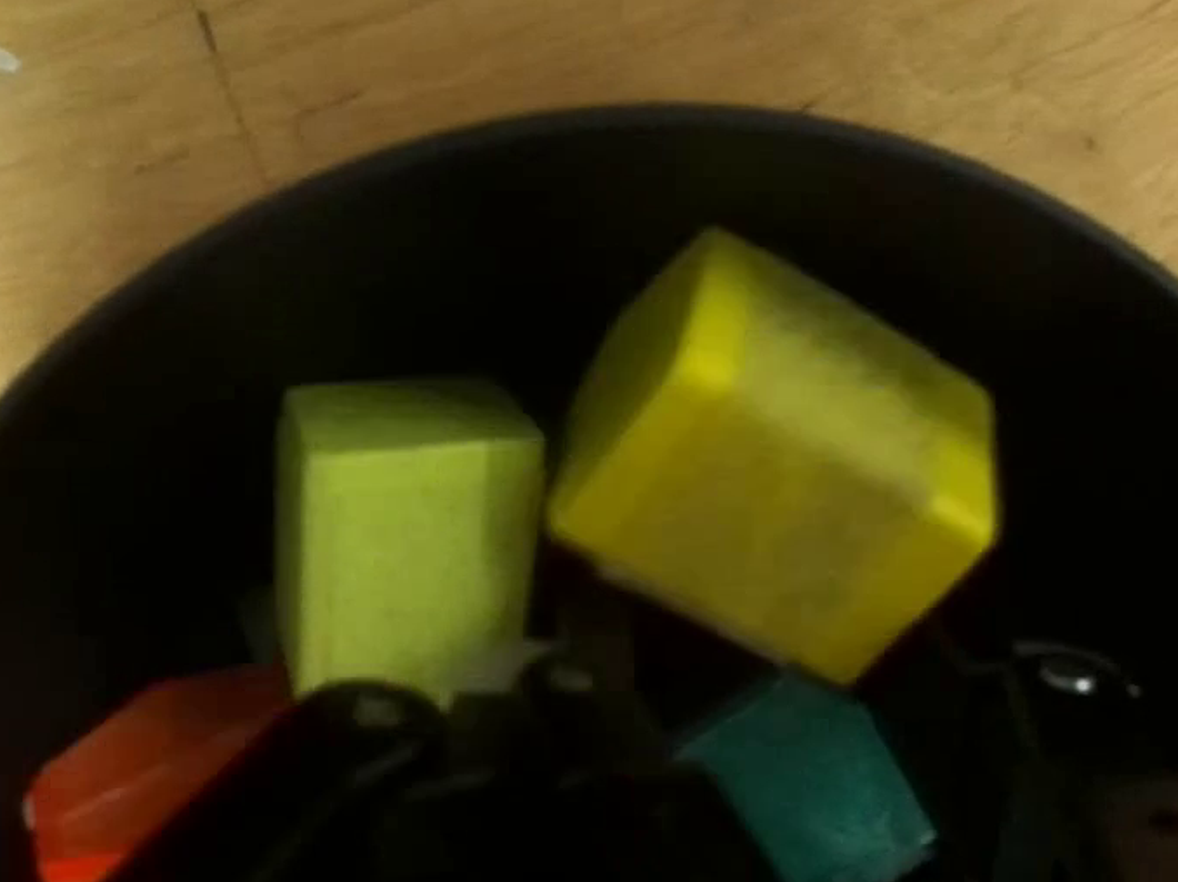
Would pulling the teal block at <808, 787> toward the red block at <158, 771> mean dragging it to the left in the image? Answer: yes
For someone facing the lens head-on, which arm, right or left, would have to reach across their body to touch the red block at <158, 771>? Answer: left
To avoid crossing, the arm entering from the image's left edge should take which object, the lime-green block at <412, 537> or the yellow block at <784, 448>? Answer: the lime-green block
Once the picture is given a quarter turn to the right, is the lime-green block at <412, 537> positioned lower or higher than the teal block at <808, 787>? Answer: higher
